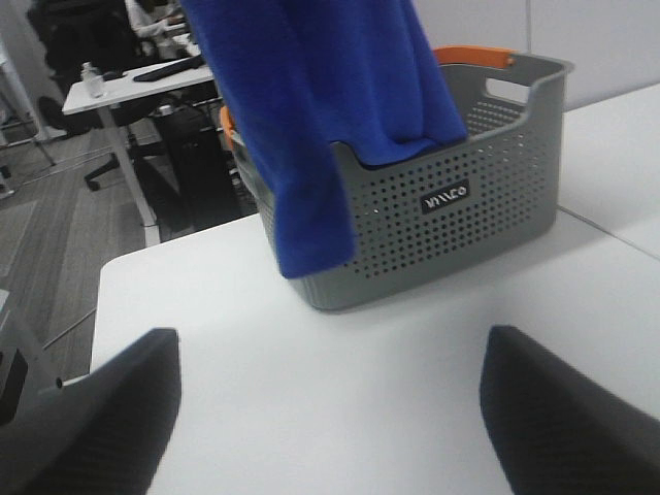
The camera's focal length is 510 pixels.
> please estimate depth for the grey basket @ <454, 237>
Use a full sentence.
In this image, the depth of the grey basket @ <454, 237> is roughly 45.8cm.
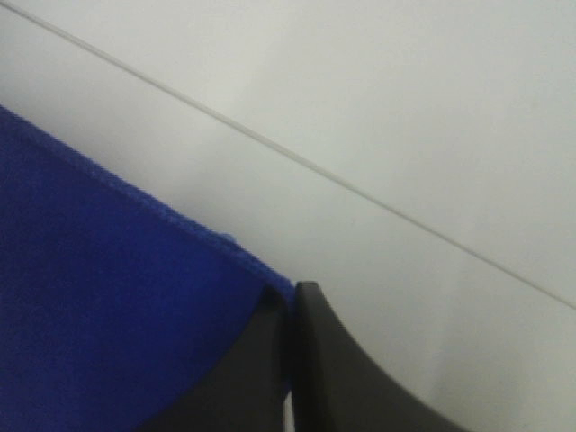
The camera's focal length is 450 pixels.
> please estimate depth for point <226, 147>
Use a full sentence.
In this image, the depth of point <226, 147> is roughly 22.8cm.
